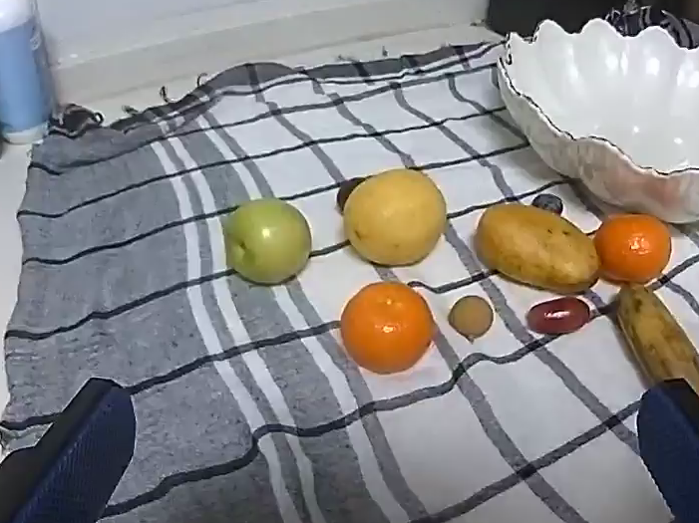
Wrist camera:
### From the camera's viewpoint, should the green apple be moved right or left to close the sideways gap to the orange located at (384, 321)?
right

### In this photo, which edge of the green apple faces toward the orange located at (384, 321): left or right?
right

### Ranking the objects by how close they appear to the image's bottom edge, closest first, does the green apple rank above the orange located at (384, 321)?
no

